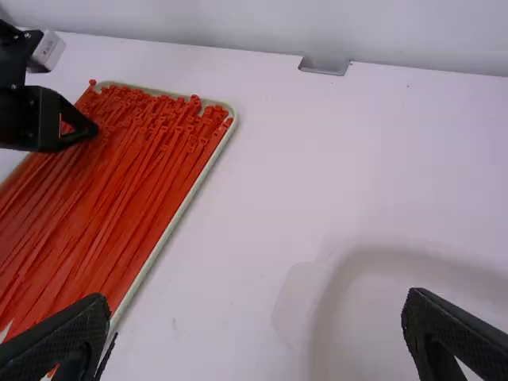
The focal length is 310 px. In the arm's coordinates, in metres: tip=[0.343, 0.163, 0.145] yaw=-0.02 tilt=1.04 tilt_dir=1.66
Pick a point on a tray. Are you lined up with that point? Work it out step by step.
Tray: at (186, 202)
Where the gripper would land if lowered vertically: (302, 361)
Offset right in the image ~ -0.109 m
Offset up in the image ~ 0.151 m
Image right, in the arm's axes = (cos(yaw), sin(yaw)) = (cos(-0.02), sin(-0.02)) = (1.000, -0.020)
Image up, in the arm's axes = (-sin(yaw), cos(yaw)) = (0.020, 1.000)
Move = offset right * image right + offset up * image up = -0.109 * (1.000, -0.020) + 0.151 * (0.020, 1.000) = (-0.106, 0.153) m
Target = tip + move = (0.343, 0.163) + (-0.106, 0.153) = (0.237, 0.316) m
Distance to move = sqrt((-0.106)**2 + 0.153**2) = 0.186 m
Lined up (within 0.02 m)? 0.186 >= 0.02, so no
